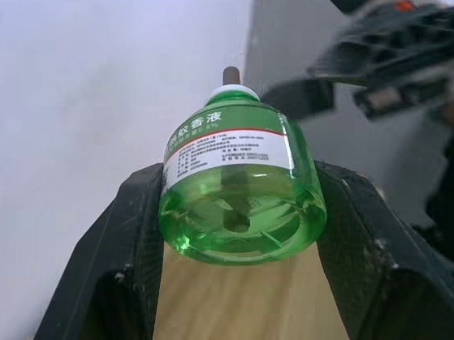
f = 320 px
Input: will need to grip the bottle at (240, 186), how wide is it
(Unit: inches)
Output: Best guess: 1.5 inches.
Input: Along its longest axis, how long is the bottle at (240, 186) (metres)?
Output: Probably 0.056 metres.
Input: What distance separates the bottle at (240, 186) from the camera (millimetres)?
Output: Estimated at 69 millimetres.
